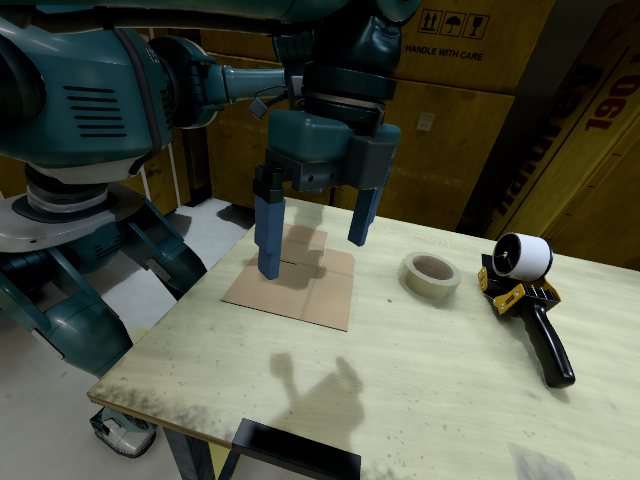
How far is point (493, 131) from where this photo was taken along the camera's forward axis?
1397 mm

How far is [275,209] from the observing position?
0.628 feet

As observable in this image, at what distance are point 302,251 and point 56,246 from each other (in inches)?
20.63

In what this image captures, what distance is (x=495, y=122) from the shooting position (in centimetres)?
137.7

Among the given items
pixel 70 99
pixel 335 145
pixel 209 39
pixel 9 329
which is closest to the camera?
pixel 335 145

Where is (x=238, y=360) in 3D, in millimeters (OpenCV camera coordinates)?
(-105, 155, 334)

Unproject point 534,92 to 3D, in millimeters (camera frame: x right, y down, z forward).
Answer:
(1738, -1195, 2102)

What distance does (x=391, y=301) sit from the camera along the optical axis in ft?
1.53

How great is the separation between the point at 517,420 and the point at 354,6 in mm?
451

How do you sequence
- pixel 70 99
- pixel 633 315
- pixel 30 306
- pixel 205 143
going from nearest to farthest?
pixel 70 99 → pixel 30 306 → pixel 633 315 → pixel 205 143

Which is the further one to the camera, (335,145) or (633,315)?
(633,315)

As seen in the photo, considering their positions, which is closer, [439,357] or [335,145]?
[335,145]

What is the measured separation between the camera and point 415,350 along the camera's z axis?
384 mm

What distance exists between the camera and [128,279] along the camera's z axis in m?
1.46

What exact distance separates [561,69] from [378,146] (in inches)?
112.72

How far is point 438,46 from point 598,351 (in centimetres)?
147.7

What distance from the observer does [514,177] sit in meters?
1.53

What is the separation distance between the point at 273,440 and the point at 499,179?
2915 mm

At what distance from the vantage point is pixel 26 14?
0.10m

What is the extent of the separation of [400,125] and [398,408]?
4.995 feet

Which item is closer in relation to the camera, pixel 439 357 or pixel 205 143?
pixel 439 357

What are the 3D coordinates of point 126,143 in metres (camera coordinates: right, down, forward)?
(-0.306, -0.152, 0.410)

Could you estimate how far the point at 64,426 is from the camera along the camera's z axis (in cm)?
86.1
